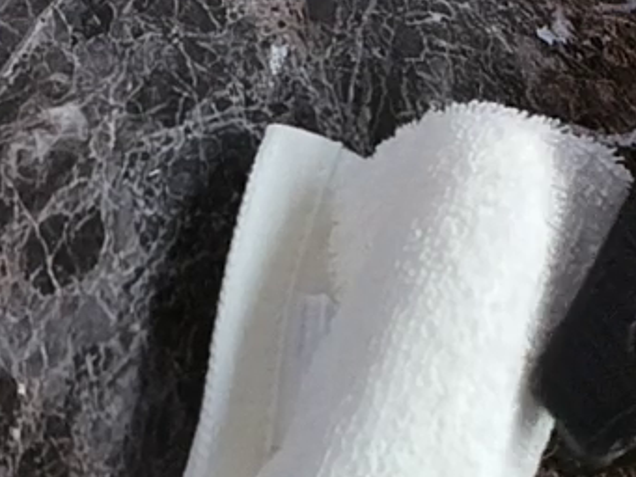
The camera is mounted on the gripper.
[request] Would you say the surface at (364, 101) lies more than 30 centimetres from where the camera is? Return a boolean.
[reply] False
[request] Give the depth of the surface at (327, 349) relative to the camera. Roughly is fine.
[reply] 9 centimetres from the camera.
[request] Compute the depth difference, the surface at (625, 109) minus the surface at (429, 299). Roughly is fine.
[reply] Close to 10 centimetres.
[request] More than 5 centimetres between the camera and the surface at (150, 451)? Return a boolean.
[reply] True
